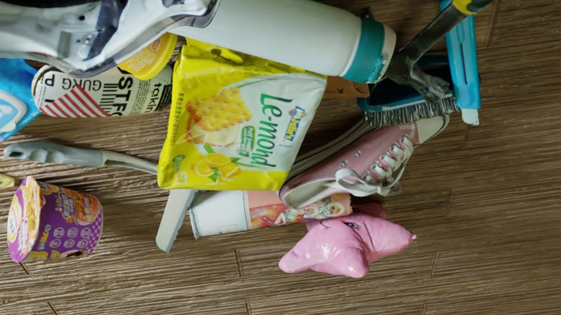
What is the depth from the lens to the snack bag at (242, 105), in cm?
82.1
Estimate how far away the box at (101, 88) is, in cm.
79.1
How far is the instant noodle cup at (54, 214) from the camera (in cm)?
98.0
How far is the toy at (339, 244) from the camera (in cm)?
103.0
